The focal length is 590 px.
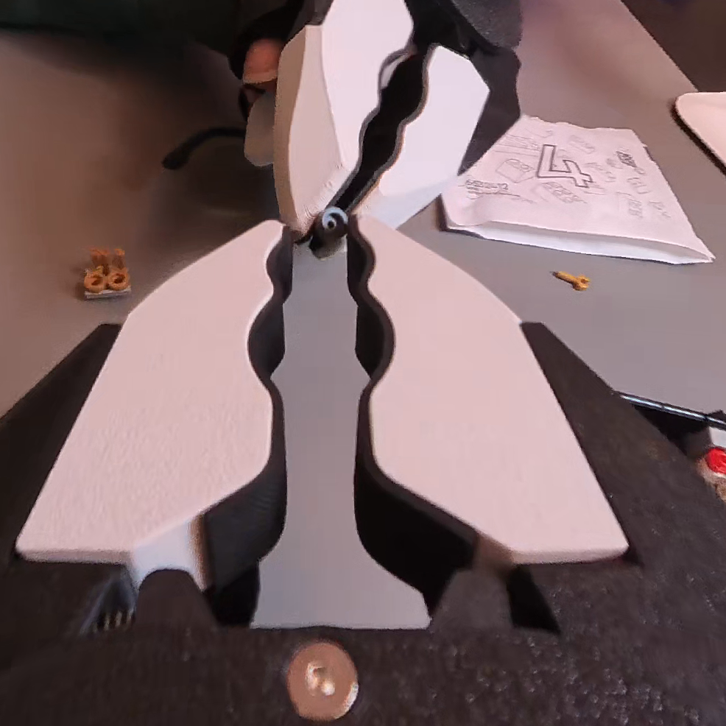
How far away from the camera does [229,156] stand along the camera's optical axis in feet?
0.89

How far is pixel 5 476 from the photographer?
0.07m

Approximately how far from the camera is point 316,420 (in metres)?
0.22

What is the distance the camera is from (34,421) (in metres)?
0.08

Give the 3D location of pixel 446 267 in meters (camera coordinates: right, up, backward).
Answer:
(0.015, 0.018, -0.109)

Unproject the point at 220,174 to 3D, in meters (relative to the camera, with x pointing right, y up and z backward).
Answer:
(-0.068, 0.089, -0.263)

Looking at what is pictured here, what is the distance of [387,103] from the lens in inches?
6.88

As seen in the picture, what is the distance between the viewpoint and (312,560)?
194 mm

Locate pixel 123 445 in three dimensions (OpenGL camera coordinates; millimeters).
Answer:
(-31, -10, -76)

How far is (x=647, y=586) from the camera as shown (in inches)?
2.64

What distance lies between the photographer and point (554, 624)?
6.4cm

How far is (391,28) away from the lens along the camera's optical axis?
0.528ft
